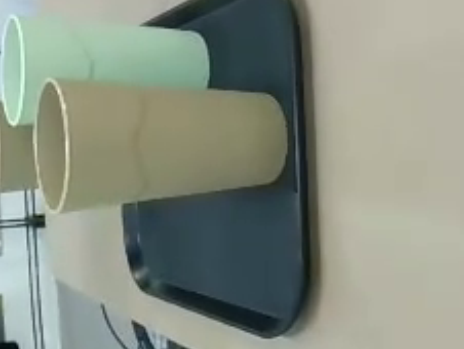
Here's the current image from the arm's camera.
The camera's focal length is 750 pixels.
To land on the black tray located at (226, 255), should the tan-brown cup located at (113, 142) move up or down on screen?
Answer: Down
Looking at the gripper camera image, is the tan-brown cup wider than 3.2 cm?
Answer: Yes
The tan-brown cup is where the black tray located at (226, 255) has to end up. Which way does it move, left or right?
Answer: Left
